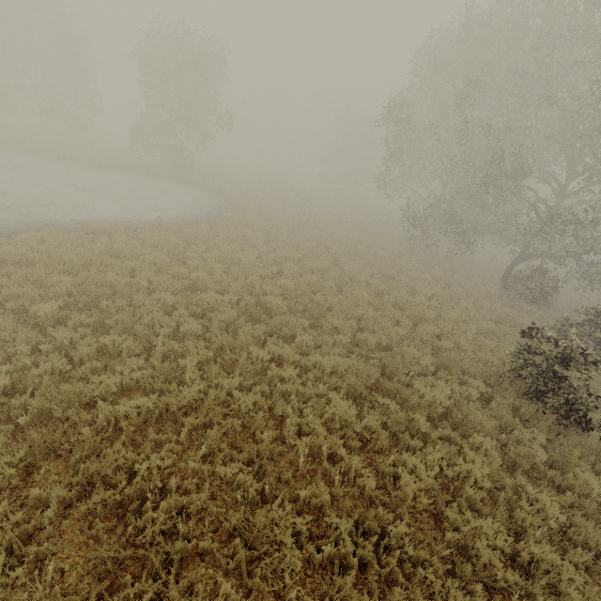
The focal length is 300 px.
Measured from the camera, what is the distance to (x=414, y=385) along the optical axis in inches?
293

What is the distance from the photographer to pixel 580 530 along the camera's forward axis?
206 inches

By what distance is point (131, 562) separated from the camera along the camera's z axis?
12.2 ft

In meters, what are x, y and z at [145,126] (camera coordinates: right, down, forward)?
(-12.61, -14.14, 24.39)

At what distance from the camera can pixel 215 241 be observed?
1397 centimetres

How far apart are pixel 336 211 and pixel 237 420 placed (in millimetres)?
27581

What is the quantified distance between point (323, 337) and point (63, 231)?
1003 centimetres

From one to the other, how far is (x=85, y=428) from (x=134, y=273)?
6.75 meters

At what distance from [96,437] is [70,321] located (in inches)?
141

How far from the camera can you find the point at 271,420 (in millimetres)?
5711

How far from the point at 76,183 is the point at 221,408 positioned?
20234 millimetres

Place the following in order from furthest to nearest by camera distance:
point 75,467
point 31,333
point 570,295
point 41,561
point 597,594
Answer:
point 570,295, point 31,333, point 597,594, point 75,467, point 41,561

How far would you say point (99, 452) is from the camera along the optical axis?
475cm

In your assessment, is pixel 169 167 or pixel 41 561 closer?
pixel 41 561

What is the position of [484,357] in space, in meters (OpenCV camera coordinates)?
(5.95, 1.84, 9.73)

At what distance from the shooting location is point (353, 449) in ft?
19.3

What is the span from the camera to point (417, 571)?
4.25 meters

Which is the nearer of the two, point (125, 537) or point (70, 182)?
point (125, 537)

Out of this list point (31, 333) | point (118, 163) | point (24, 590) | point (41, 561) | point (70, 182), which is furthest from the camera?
point (118, 163)

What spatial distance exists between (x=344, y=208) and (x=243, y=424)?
30.8 meters

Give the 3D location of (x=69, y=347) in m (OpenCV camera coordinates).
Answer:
(-4.81, 0.99, 6.27)

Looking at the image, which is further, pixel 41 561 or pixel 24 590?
pixel 41 561
